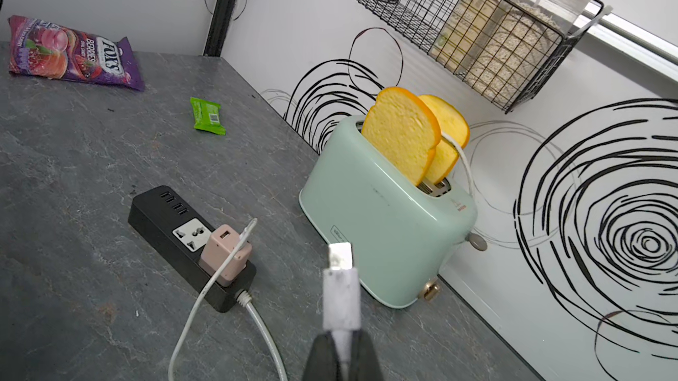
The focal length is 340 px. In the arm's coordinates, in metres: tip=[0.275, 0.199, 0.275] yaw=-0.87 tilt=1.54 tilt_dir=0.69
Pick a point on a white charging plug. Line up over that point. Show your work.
White charging plug: pixel (339, 285)
Spot straight below the gripper: (343, 349)
Offset right in the image ~ -0.007 m
Offset up in the image ~ 0.007 m
Image right, in the arm's axes = (cos(yaw), sin(yaw)) = (cos(-0.87), sin(-0.87)) = (0.645, -0.764)
Image up, in the arm's axes = (-sin(yaw), cos(yaw)) = (0.764, 0.645)
Move = offset right * image right + offset up * image up = -0.007 * (0.645, -0.764) + 0.007 * (0.764, 0.645) = (0.001, 0.010) m
Goal = tip + move = (0.275, 0.199) + (0.001, 0.010) = (0.276, 0.209) m
Distance to move = sqrt(0.001**2 + 0.010**2) = 0.010 m
Already lined up (within 0.02 m)? 0.010 < 0.02, so yes
